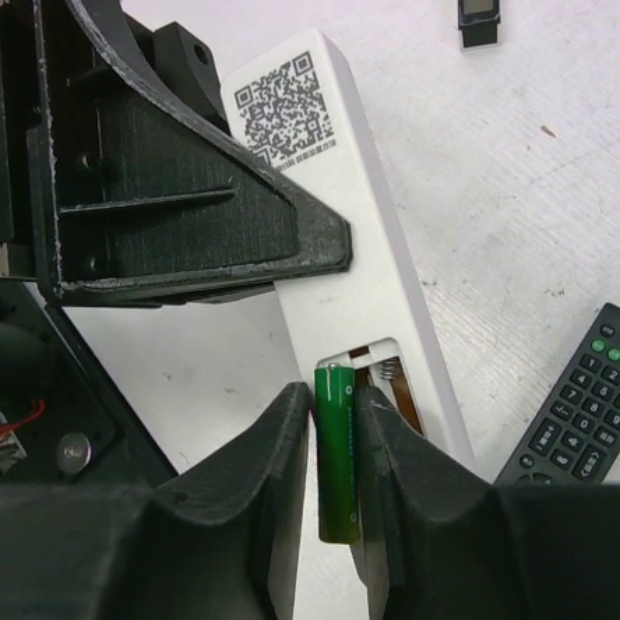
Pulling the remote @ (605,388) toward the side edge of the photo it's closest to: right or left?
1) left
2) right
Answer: 2
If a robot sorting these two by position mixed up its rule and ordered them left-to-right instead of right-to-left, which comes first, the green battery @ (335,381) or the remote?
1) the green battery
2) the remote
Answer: 1
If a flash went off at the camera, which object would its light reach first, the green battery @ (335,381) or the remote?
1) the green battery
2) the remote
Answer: 1
